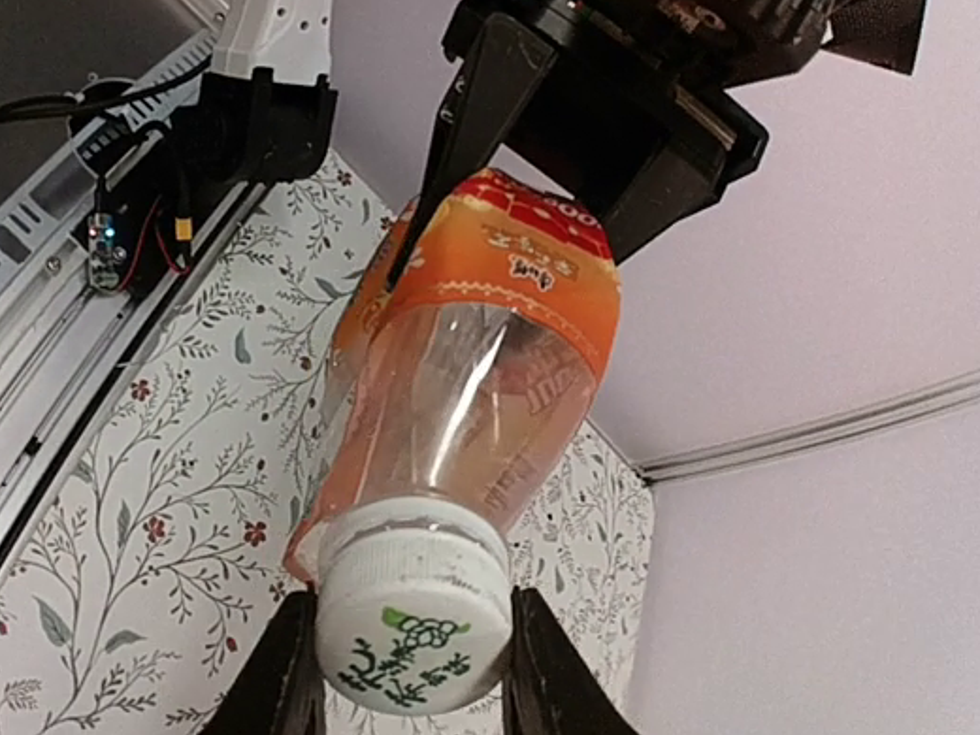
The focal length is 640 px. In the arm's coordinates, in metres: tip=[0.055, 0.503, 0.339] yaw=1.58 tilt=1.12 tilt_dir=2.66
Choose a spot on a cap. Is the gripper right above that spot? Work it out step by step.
Cap: pixel (411, 641)
Spot straight below the gripper: (20, 575)
Error right in the picture ≈ -0.012 m (measured parallel to the ground, though from here the point appears right of the landing spot)
Error up in the picture ≈ -0.003 m
Picture right, in the arm's axes = (cos(yaw), sin(yaw)) = (cos(1.58), sin(1.58)) = (-0.009, 1.000)
Picture up, in the arm's axes = (-sin(yaw), cos(yaw)) = (-1.000, -0.009)
Move = error right × picture right + error up × picture up = -0.012 × (-0.009, 1.000) + (-0.003) × (-1.000, -0.009) = (0.003, -0.012) m
New position = tip + move = (0.055, 0.503) + (0.003, -0.012) = (0.058, 0.491) m
Distance to move = √(0.003² + (-0.012)²) = 0.012 m
Lined up (within 0.02 m)? 0.012 < 0.02, so yes
